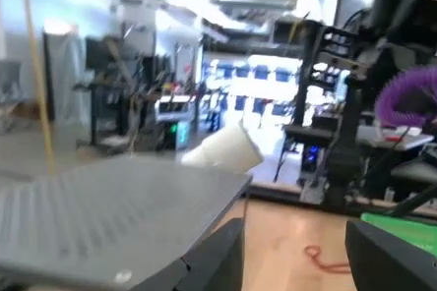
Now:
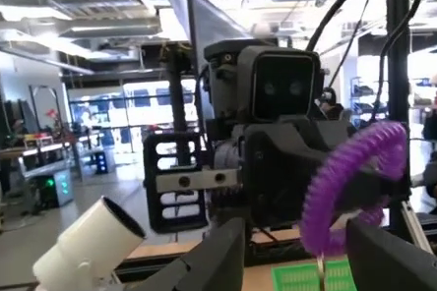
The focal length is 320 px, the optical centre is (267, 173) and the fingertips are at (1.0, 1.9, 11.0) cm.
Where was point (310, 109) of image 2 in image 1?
out of view
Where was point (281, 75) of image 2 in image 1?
[430, 14]
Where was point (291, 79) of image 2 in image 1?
[436, 19]
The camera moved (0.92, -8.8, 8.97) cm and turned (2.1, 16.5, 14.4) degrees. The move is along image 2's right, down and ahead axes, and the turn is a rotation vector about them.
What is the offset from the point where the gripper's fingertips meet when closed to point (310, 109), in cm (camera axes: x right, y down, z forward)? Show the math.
Match in image 1: out of view, so can't triangulate
Depth ~ 23.4 cm
Right of the camera = (x - centre x) * depth / focal length = (310 - 267) * 23.4 / 320 = 3.1 cm
Down from the camera = (y - centre y) * depth / focal length = (109 - 173) * 23.4 / 320 = -4.7 cm
Offset = (right, down, depth) - fingertips = (3.1, -4.7, 23.4) - (1.0, 1.9, 11.0) = (2.1, -6.6, 12.4) cm
Would closing now pinch that exact spot? no
